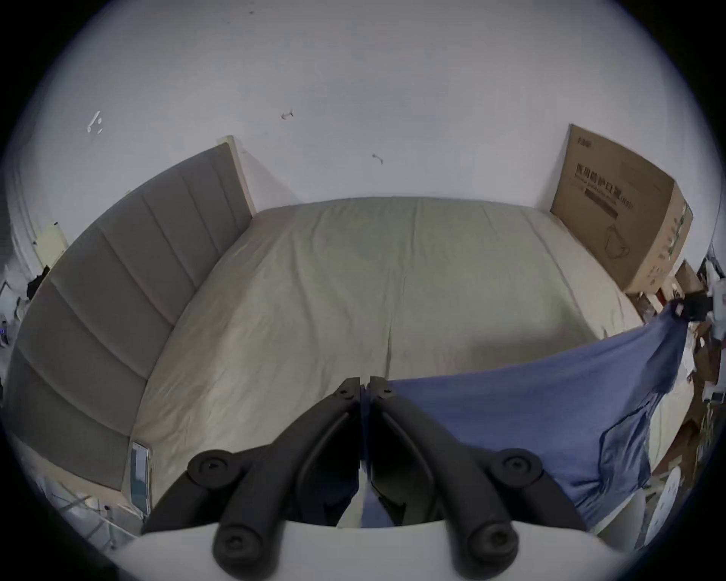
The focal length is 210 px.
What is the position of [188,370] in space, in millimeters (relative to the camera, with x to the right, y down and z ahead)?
(-383, 172, 348)

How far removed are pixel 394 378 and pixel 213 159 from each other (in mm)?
882

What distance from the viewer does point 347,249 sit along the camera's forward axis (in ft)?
1.929

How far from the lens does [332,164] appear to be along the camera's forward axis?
76.2cm

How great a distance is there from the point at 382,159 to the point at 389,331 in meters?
0.690

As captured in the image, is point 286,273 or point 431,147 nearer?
point 286,273

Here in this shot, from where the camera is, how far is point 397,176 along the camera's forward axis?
2.594 ft

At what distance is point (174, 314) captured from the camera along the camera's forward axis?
43.7 cm

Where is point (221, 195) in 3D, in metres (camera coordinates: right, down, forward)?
(-0.518, -0.350, 0.622)

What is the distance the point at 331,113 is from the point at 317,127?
0.078 meters

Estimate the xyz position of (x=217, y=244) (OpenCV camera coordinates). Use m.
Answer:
(-0.504, -0.163, 0.626)

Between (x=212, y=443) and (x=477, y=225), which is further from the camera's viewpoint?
(x=477, y=225)

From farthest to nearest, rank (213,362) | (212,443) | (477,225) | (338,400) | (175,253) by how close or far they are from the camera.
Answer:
(477,225) > (175,253) > (213,362) > (212,443) > (338,400)

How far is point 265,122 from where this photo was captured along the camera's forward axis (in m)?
0.613

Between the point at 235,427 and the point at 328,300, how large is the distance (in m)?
0.316

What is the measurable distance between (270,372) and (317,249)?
1.204ft

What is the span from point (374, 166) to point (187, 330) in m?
0.849

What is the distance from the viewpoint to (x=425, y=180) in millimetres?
794

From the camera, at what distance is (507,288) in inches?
17.61

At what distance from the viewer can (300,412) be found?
299 millimetres

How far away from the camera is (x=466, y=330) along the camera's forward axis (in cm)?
38.1

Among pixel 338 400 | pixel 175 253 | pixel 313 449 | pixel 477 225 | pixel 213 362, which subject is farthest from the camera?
pixel 477 225

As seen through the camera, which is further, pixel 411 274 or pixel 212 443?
pixel 411 274
